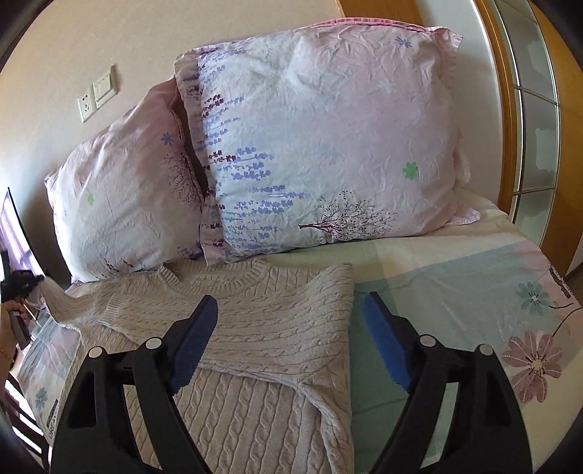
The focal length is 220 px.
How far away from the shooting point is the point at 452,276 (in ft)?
0.769

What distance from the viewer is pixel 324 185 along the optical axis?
0.287 m

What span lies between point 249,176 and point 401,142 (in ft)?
0.700

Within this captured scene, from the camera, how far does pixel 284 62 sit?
0.807 feet

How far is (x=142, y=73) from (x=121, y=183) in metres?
0.286

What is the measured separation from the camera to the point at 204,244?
1.274 feet

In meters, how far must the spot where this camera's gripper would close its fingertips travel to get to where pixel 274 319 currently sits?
0.145

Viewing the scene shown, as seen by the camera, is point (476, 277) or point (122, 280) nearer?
point (476, 277)

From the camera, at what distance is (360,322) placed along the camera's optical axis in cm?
22.8

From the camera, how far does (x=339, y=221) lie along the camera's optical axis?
1.035 feet

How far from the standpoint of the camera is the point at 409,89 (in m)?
0.216

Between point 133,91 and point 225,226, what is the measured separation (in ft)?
1.335

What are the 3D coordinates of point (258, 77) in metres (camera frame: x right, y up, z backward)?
(-0.046, 0.229, -0.263)

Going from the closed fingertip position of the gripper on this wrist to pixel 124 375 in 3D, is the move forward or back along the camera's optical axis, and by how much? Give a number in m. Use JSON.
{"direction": "back", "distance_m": 0.077}

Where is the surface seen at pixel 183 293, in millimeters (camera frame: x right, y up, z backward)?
(-181, -96, -339)

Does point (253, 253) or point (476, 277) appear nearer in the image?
point (476, 277)

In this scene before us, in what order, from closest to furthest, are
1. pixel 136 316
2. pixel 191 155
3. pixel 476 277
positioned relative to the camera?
pixel 476 277, pixel 136 316, pixel 191 155

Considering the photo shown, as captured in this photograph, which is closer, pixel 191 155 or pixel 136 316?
pixel 136 316

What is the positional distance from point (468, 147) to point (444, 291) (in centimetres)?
30.8

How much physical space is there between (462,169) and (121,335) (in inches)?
25.05

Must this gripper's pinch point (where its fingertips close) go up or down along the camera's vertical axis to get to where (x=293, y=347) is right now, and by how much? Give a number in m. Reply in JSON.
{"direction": "down", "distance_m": 0.081}

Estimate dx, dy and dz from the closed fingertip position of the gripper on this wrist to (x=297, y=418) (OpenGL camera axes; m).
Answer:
(0.005, -0.124, -0.021)

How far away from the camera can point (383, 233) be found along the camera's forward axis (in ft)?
1.062

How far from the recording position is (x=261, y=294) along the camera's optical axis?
0.300 m

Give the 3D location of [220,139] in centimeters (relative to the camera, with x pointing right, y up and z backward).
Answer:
(-10.5, 14.7, -30.5)

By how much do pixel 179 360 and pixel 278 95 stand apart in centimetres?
30.7

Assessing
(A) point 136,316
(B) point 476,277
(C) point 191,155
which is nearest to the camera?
(B) point 476,277
